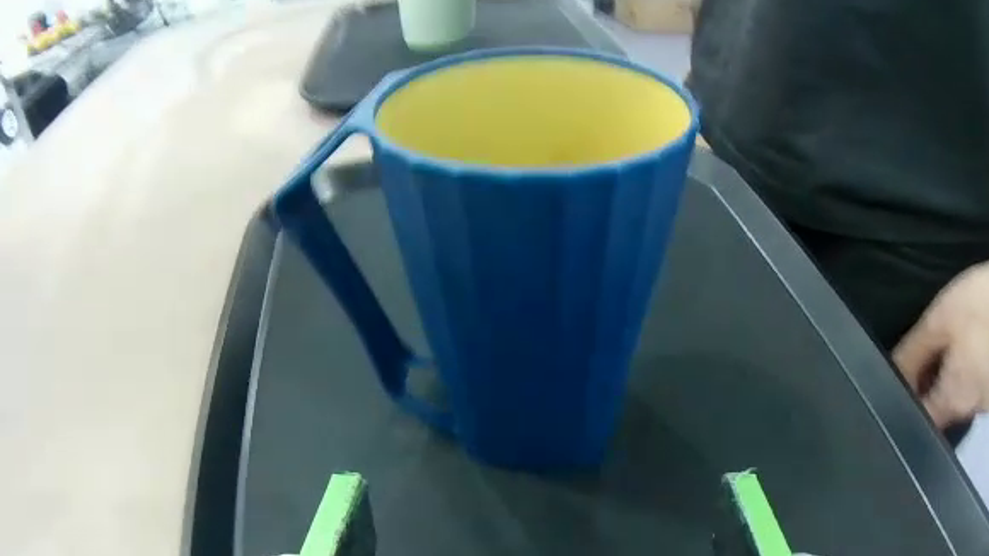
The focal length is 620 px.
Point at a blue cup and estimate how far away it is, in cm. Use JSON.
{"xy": [532, 244], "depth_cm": 13.1}
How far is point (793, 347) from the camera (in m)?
0.250
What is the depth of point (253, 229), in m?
0.287
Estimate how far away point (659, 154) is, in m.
0.126
